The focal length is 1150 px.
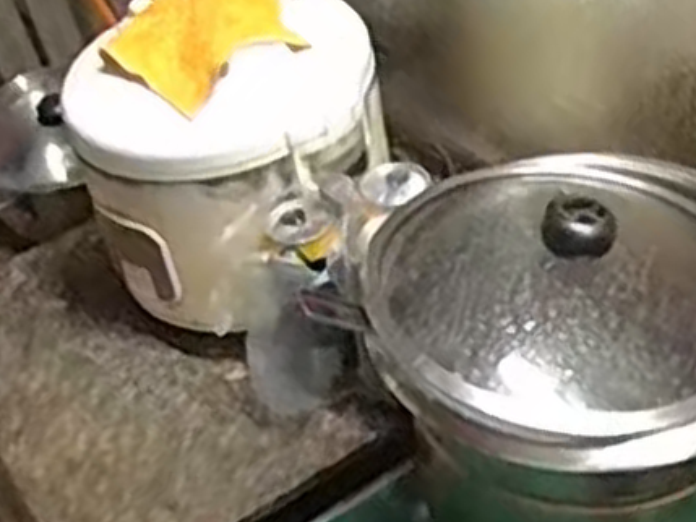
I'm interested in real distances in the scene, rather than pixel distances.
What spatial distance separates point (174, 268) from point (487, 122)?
37.3cm

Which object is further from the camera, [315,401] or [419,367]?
[315,401]

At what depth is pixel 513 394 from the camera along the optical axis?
0.612m

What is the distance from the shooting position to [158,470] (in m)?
0.960

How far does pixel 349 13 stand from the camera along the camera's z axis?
1.027m

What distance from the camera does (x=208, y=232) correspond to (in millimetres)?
947

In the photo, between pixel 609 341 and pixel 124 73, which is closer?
pixel 609 341

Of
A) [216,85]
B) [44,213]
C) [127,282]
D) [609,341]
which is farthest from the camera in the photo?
[44,213]

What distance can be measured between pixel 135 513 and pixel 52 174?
0.694 meters

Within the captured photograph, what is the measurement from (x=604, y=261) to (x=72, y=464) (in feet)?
1.731

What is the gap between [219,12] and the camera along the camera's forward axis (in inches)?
37.70

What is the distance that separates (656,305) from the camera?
64.7cm

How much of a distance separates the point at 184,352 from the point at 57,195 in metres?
0.362

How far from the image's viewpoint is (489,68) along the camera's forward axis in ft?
3.679

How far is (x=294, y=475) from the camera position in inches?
36.81

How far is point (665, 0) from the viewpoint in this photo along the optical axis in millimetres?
821

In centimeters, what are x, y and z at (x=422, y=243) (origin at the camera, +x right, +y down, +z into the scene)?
(4.8, -1.1, 73.9)

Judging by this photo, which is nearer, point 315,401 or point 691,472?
point 691,472

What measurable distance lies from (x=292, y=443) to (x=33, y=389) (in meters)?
0.260

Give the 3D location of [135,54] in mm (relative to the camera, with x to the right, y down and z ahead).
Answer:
(-174, -169, 957)

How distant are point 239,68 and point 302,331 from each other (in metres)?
0.216

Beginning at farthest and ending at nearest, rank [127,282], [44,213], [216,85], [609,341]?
[44,213]
[127,282]
[216,85]
[609,341]

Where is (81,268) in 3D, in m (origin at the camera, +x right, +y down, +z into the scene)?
(-0.267, 0.008, 1.169)
